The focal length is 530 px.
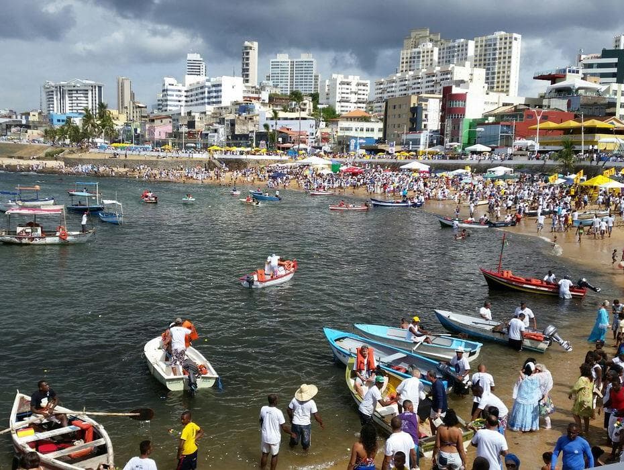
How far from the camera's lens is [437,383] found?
12.1m

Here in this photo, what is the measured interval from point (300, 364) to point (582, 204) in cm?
3948

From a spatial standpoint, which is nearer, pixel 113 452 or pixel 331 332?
pixel 113 452

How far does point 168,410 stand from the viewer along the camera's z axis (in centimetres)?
1399

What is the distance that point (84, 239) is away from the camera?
1414 inches

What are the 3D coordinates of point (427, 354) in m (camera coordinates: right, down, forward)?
(3.59, 3.74, 16.50)

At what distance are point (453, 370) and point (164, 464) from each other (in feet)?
25.9

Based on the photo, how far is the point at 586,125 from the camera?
5916 cm

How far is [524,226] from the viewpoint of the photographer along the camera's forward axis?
44.9 m

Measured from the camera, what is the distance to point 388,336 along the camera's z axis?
17.8 meters

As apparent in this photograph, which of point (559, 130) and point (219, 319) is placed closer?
point (219, 319)

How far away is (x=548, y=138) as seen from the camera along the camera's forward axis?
225ft

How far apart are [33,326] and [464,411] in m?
15.8

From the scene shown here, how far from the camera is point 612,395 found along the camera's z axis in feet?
36.2

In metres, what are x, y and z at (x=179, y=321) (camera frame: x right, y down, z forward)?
(-3.96, 2.60, 15.80)

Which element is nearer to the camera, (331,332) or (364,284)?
(331,332)

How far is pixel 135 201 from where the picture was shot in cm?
6156

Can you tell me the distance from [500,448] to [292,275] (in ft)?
63.5

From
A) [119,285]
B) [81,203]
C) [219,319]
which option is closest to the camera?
[219,319]

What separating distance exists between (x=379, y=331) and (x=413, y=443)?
898cm

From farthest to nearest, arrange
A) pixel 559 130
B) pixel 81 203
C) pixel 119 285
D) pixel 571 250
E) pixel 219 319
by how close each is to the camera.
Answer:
pixel 559 130
pixel 81 203
pixel 571 250
pixel 119 285
pixel 219 319

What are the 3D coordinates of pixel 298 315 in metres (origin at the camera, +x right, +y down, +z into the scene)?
(-0.55, 3.38, 22.08)

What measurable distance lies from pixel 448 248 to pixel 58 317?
2552 centimetres
